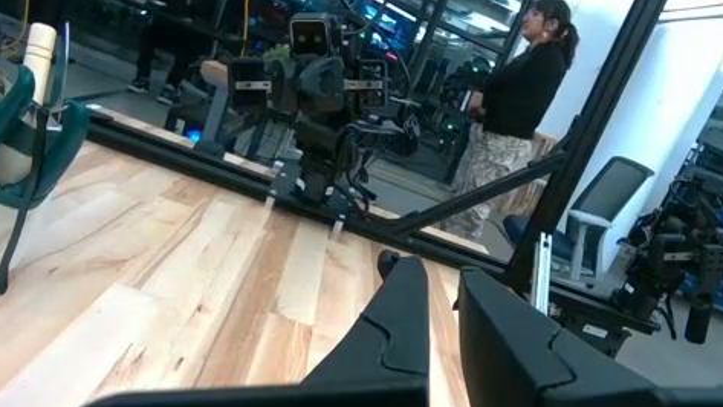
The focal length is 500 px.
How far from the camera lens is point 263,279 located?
1.778 ft

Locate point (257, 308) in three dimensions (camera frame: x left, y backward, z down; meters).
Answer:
(0.098, -0.485, 0.100)

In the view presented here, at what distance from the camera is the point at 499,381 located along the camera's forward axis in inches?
2.99

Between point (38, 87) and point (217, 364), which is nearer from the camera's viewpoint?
point (38, 87)

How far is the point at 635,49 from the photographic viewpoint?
698 mm

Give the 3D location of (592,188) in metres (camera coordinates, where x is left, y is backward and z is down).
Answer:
(-1.350, -2.773, -0.085)

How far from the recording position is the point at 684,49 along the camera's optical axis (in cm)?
374.5

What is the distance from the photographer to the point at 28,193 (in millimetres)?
346

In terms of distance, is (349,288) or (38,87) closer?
(38,87)

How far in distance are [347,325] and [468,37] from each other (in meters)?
4.432

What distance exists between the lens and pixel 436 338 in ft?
1.809

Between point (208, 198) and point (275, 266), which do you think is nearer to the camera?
point (275, 266)

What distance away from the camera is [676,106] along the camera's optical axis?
3819 mm

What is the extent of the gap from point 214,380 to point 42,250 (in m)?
0.204

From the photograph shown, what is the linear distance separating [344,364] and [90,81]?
179.72 inches

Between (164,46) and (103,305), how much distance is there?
4193 millimetres

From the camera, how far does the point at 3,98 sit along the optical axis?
337mm

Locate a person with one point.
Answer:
(523, 78)
